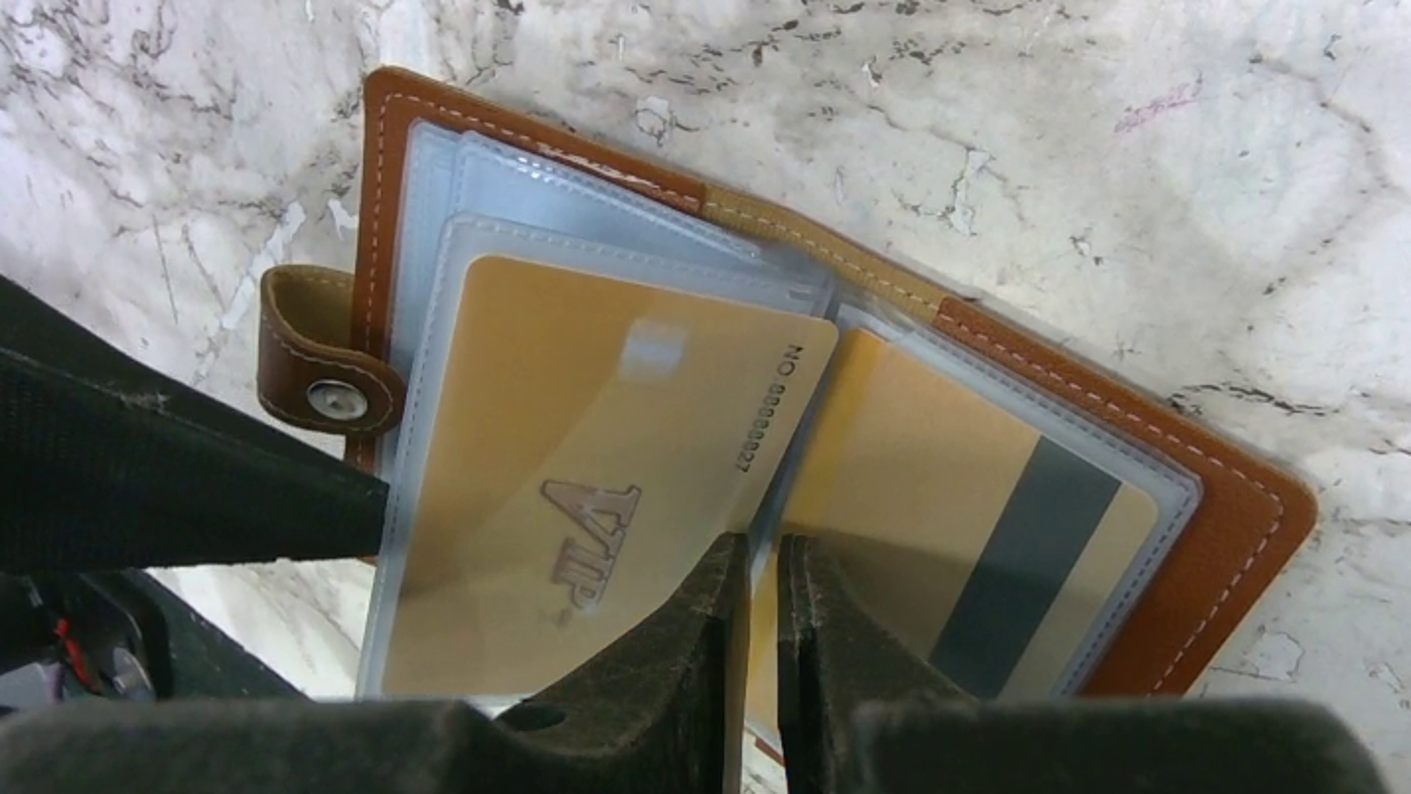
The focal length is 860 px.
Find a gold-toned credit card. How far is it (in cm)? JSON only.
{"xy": [624, 386], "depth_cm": 12.5}
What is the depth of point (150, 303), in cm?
26.7
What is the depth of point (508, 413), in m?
0.119
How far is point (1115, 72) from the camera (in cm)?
11.0
